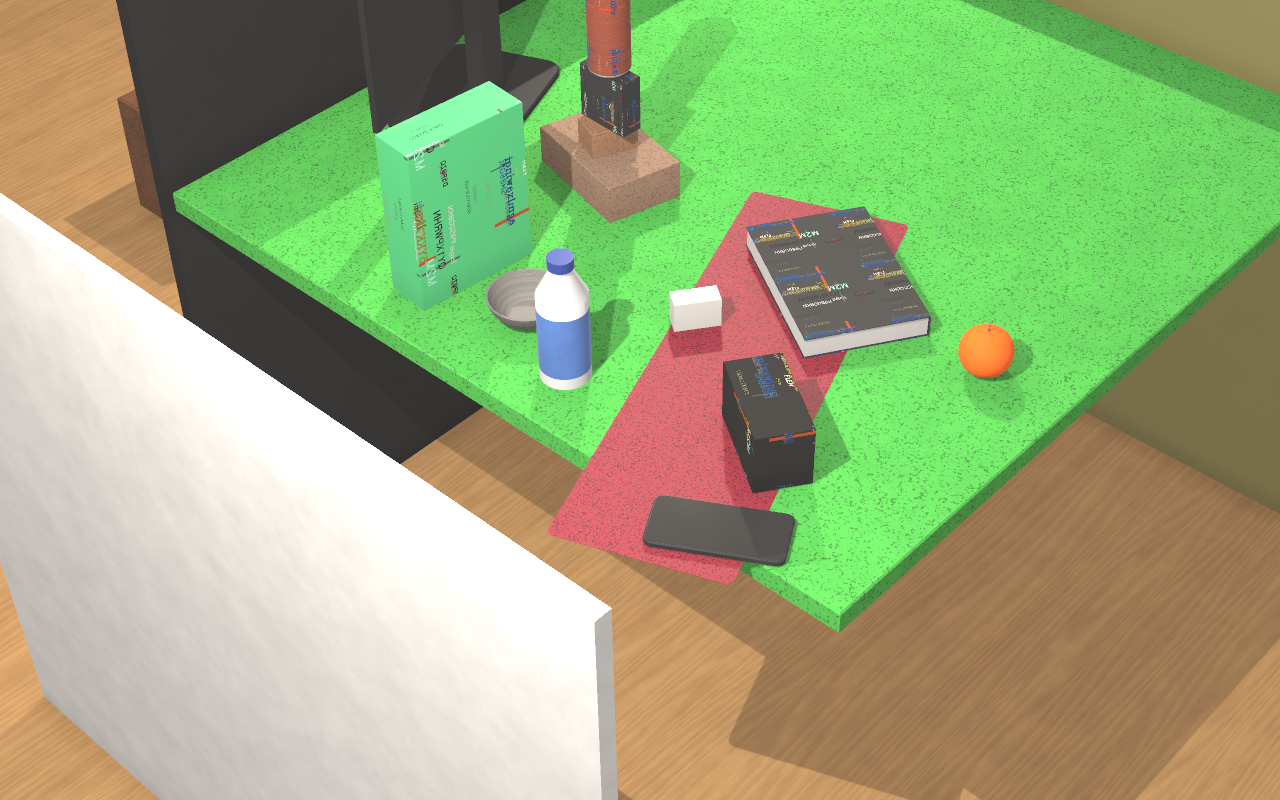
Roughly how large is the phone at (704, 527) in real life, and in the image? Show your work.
Physical span ≈ 14.7 cm
Opposite edges: (648, 519), (790, 541)
Apparent span = √((790 - 648)² + (541 - 519)²) = 144 px
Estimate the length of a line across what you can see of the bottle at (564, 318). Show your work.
Physical span ≈ 5.8 cm
Opposite edges: (536, 320), (589, 317)
Apparent span = √((589 - 536)² + (320 - 317)²) = 53 px
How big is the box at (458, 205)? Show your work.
Physical span ≈ 22.6 cm
Opposite edges: (446, 101), (468, 286)
Apparent span = √((468 - 446)² + (286 - 101)²) = 186 px
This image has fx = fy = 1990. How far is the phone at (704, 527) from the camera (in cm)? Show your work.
Distance = focal length × physical span / apparent span = 1990 × 14.7 / 144 = 203.1 cm
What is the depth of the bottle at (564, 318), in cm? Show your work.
Distance = focal length × physical span / apparent span = 1990 × 5.8 / 53 = 217.8 cm
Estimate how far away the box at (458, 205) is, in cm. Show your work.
Distance = focal length × physical span / apparent span = 1990 × 22.6 / 186 = 241.8 cm
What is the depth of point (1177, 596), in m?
2.899
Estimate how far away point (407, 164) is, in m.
2.191
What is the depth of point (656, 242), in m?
2.422
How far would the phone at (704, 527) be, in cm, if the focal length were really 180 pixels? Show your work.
Distance = focal length × physical span / apparent span = 180 × 14.7 / 144 = 18.4 cm
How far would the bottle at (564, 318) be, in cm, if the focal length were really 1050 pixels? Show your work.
Distance = focal length × physical span / apparent span = 1050 × 5.8 / 53 = 114.9 cm
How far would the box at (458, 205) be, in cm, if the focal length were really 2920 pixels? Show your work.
Distance = focal length × physical span / apparent span = 2920 × 22.6 / 186 = 354.8 cm
